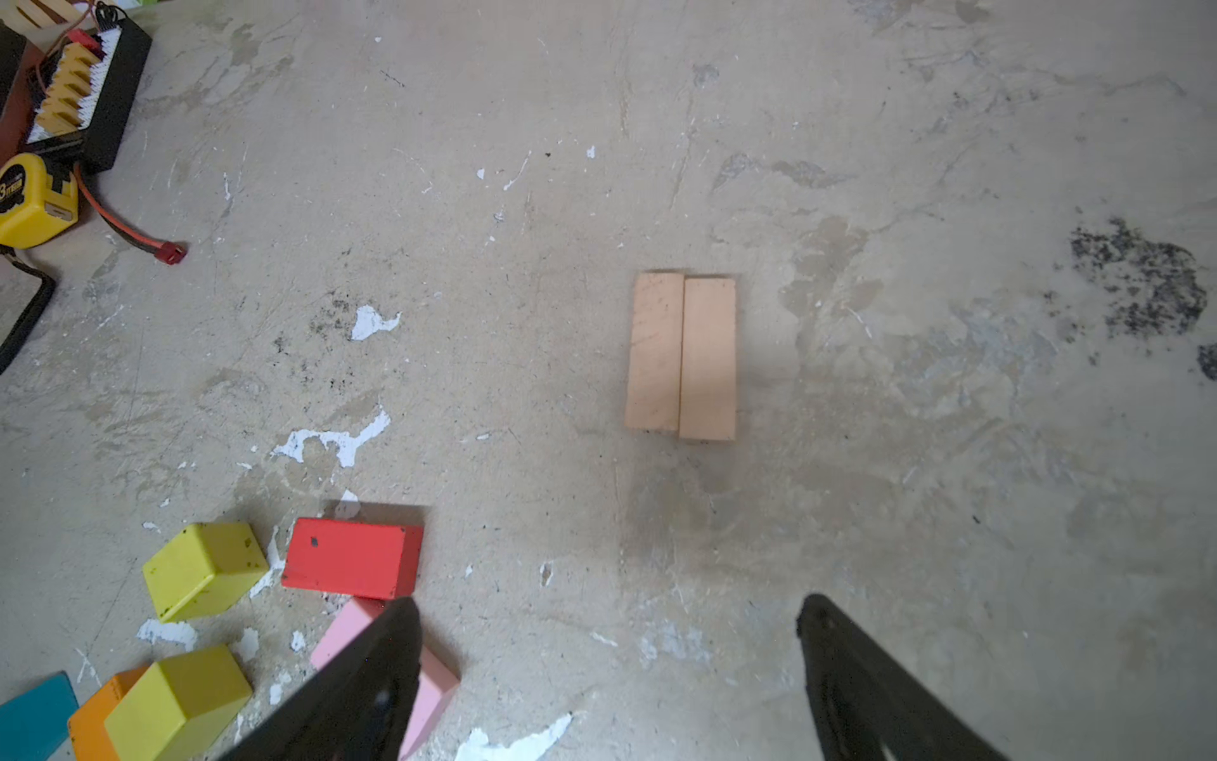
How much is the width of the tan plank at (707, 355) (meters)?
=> Roughly 0.025 meters.
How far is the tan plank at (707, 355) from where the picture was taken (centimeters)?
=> Its depth is about 20.2 centimeters.
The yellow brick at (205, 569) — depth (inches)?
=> It's 7.6 inches away.
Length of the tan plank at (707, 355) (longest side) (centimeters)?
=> around 7.5 centimeters
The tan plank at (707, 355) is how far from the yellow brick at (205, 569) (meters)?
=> Somewhere around 0.247 meters.
